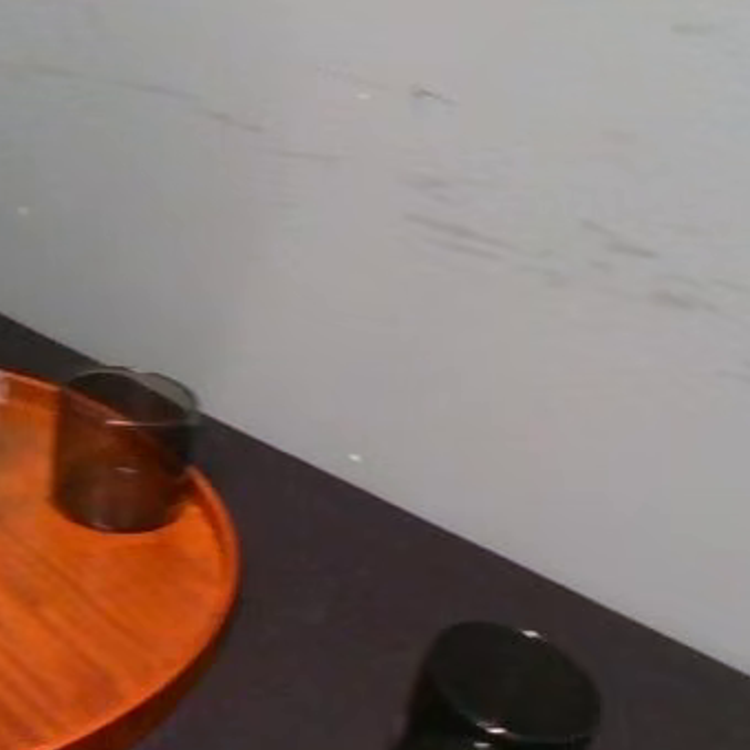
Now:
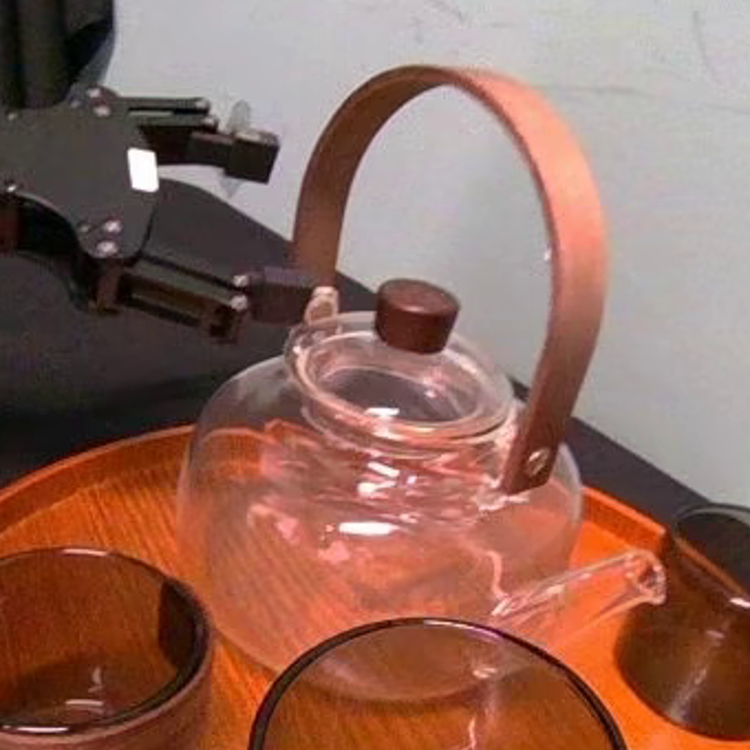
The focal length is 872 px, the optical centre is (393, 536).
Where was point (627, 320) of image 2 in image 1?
[88, 260]
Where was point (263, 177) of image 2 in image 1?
out of view
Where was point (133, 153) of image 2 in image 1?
out of view
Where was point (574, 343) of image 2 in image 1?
out of view
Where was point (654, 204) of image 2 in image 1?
[89, 162]
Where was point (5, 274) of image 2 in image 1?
out of view
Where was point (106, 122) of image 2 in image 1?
out of view
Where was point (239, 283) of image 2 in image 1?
out of view
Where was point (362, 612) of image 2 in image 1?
out of view
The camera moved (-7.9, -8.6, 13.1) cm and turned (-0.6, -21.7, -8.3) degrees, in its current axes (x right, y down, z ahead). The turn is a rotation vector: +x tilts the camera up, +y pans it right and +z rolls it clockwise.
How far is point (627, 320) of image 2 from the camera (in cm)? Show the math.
In image 1: (88, 260)
Lens distortion: small
With the camera's turn undone = (88, 260) rotated by (0.6, 21.7, 8.3) degrees = (469, 247)
Parallax in x = 469 - 627 = -158 px
Pixels from centre = 469 - 393 = 76 px
Depth = (focal length * move right - pixels from centre * move ahead) / parallax = (872 * (-7.9) - 76 * 13.1) / (-158) = (-6888.8 - 995.6) / (-158) = -7884.4 / (-158) = 49.9 cm
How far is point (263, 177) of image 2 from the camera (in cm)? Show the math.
In image 1: out of view, so can't triangulate
Depth: about 34.3 cm
